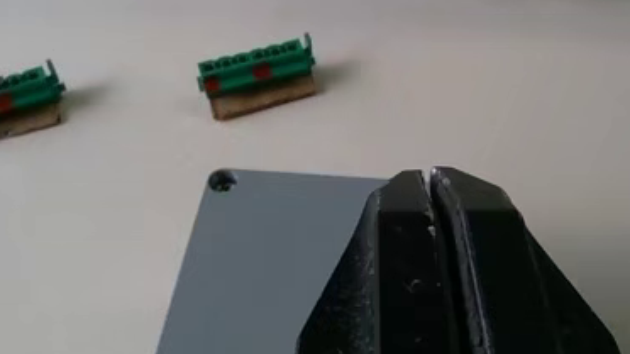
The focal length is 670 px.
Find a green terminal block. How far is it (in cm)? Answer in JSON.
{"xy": [287, 60], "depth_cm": 27.7}
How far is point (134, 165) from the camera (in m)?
0.263
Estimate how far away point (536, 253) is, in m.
0.072
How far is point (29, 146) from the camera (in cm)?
26.9
